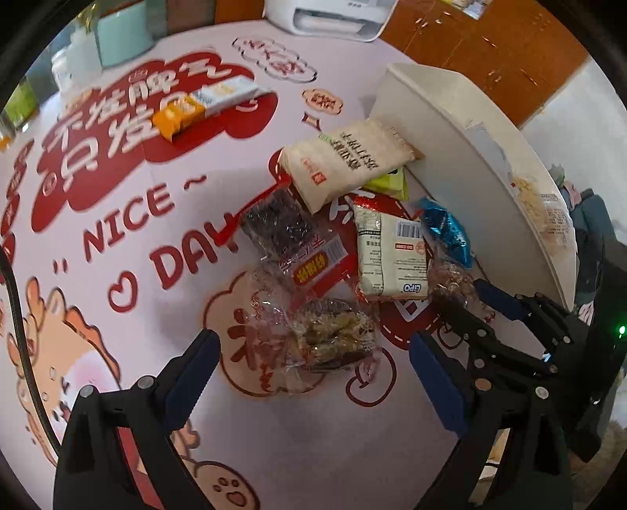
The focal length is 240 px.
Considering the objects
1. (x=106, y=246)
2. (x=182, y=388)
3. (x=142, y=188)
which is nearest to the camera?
(x=182, y=388)

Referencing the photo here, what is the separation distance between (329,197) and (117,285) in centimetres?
17.4

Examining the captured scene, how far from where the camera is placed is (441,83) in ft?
0.807

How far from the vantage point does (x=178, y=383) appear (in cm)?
6.9

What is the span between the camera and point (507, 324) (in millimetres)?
210

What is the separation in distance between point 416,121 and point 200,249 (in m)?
0.218

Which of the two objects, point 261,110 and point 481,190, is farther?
point 261,110

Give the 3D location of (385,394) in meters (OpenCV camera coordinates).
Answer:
(0.055, 0.096, 0.157)

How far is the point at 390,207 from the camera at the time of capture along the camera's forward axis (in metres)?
0.209

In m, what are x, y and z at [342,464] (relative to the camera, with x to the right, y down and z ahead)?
(0.023, 0.146, 0.132)

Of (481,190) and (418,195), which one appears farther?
(418,195)

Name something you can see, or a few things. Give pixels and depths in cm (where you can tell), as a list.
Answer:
- clear-wrapped nut bar (333, 334)
- tabletop (118, 243): 14.2 cm

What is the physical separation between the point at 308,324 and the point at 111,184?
0.210 metres

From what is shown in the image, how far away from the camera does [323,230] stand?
0.177 m

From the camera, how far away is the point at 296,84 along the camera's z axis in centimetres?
24.6

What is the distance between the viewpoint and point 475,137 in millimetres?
168

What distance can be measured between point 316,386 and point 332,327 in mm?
49

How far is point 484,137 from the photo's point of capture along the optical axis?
0.542ft
